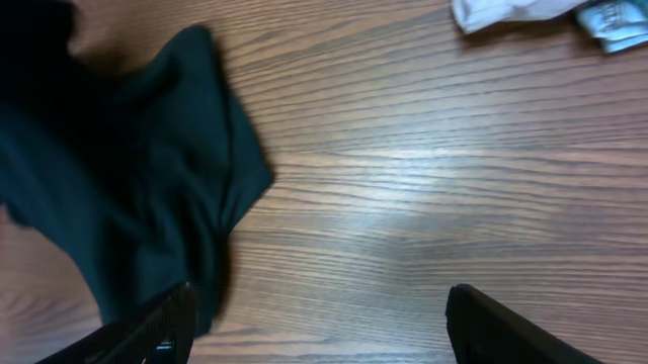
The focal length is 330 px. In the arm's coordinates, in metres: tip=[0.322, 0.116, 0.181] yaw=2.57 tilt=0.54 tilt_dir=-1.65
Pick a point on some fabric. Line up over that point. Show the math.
Fabric: pixel (478, 15)
Going straight down, the gripper lands at: (382, 231)
Offset right in the image ≈ 0.070 m
Offset up in the image ≈ 0.157 m
Image right, in the arm's axes = (cos(yaw), sin(yaw)) = (cos(2.57), sin(2.57)) = (-0.841, 0.541)
Image up, in the arm's axes = (-sin(yaw), cos(yaw)) = (-0.541, -0.841)
Move = offset right × image right + offset up × image up = 0.070 × (-0.841, 0.541) + 0.157 × (-0.541, -0.841) = (-0.144, -0.094) m
Goal = tip + move = (0.322, 0.116) + (-0.144, -0.094) = (0.178, 0.022) m
Distance to move = √((-0.144)² + (-0.094)²) = 0.172 m
Lined up already (within 0.02 m)? 0.172 ≥ 0.02, so no
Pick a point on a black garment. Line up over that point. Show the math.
Black garment: pixel (136, 177)
Going straight down, the gripper lands at: (382, 231)
Offset right in the image ≈ -0.245 m
Offset up in the image ≈ 0.047 m
Image right, in the arm's axes = (cos(yaw), sin(yaw)) = (cos(2.57), sin(2.57)) = (-0.841, 0.541)
Image up, in the arm's axes = (-sin(yaw), cos(yaw)) = (-0.541, -0.841)
Move = offset right × image right + offset up × image up = -0.245 × (-0.841, 0.541) + 0.047 × (-0.541, -0.841) = (0.181, -0.172) m
Goal = tip + move = (0.322, 0.116) + (0.181, -0.172) = (0.503, -0.056) m
Distance to move = √(0.181² + (-0.172)²) = 0.250 m
Lined up already (within 0.02 m)? 0.250 ≥ 0.02, so no
